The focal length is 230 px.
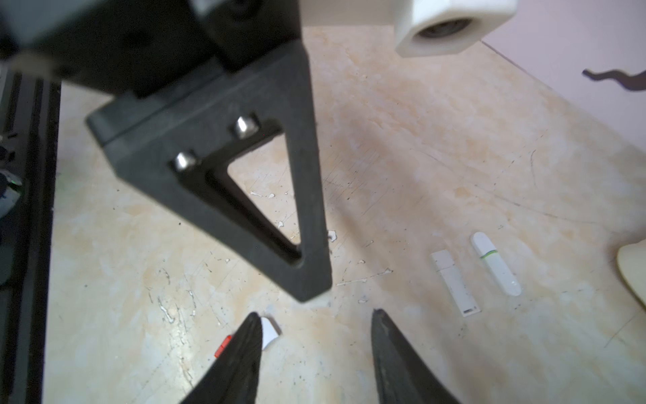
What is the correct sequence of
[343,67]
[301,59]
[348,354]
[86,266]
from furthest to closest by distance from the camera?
[343,67] → [86,266] → [348,354] → [301,59]

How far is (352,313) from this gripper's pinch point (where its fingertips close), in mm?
128

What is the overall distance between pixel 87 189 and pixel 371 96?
0.381 m

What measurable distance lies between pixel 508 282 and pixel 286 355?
0.221m

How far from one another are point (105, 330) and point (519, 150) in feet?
1.639

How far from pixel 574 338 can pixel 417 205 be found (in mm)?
170

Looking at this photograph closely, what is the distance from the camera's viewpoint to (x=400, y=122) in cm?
32.3

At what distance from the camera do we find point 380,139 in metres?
0.307

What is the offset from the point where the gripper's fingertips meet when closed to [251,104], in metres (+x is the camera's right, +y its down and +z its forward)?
(-0.019, -0.074, -0.031)

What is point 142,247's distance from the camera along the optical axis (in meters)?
0.229

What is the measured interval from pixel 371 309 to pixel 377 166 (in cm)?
15.5

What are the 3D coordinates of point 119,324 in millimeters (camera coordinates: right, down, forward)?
(-171, 105, 197)

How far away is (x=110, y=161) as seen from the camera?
0.208ft

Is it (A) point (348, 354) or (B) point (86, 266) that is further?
(B) point (86, 266)

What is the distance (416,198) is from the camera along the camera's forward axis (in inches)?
10.48

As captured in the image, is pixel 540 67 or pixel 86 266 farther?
pixel 540 67

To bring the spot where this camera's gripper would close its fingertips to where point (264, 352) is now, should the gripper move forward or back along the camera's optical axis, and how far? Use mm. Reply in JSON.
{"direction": "forward", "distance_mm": 96}

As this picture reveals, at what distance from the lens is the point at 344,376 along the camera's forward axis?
0.186m

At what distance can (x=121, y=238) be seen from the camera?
232 millimetres

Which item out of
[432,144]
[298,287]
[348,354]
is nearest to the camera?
[298,287]

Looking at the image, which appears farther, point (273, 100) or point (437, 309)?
point (437, 309)

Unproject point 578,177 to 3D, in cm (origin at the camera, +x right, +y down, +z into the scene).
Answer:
(33.5, -2.0, 28.8)

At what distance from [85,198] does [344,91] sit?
35.2 cm

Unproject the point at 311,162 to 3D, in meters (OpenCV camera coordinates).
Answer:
(-0.001, -0.010, 0.073)

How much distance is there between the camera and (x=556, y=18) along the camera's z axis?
357 millimetres

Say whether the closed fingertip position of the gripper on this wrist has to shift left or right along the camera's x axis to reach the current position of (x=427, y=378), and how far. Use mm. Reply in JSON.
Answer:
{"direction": "right", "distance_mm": 30}

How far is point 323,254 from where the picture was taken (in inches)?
3.38
